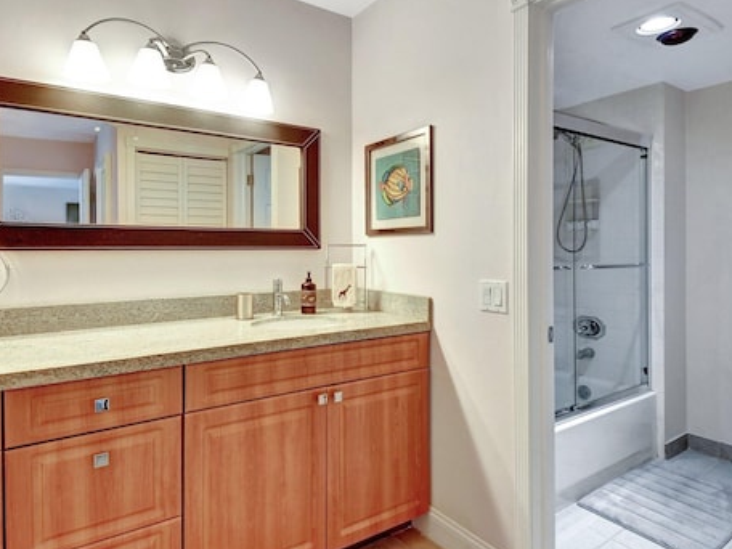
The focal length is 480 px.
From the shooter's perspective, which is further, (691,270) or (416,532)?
(691,270)

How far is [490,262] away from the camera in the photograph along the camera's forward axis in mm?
1758

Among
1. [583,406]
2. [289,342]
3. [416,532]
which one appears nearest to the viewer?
[289,342]

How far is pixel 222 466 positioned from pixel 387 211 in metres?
1.27

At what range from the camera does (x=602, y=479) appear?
2.58 metres

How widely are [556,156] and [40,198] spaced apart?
264 cm

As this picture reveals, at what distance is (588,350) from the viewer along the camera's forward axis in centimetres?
311

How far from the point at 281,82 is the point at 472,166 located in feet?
3.33

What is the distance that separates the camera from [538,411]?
65.3 inches

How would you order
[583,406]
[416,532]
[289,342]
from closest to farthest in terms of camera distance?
[289,342] < [416,532] < [583,406]

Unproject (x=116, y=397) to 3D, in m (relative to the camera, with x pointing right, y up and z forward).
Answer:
(-0.69, -0.34, 1.27)

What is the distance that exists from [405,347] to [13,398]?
131 centimetres

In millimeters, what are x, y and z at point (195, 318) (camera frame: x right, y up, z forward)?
(-725, -185, 1964)

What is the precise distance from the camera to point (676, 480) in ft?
8.64

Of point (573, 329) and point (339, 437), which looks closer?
point (339, 437)

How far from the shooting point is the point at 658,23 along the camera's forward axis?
7.08 feet

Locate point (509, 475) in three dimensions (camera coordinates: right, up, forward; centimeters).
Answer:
(49, -70, 173)

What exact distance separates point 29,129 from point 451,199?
1.58 meters

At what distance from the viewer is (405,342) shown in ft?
6.39

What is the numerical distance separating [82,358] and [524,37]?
66.2 inches

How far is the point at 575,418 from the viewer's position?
251 cm

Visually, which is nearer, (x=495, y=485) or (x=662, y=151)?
(x=495, y=485)

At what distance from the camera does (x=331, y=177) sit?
2.36 m
